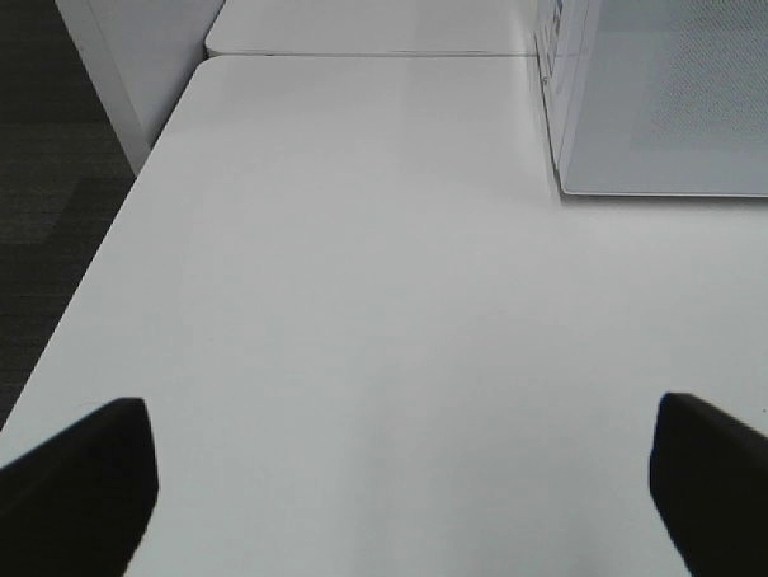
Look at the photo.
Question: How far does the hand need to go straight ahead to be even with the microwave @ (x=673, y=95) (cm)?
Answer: About 35.0 centimetres.

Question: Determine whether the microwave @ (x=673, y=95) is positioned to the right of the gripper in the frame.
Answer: yes

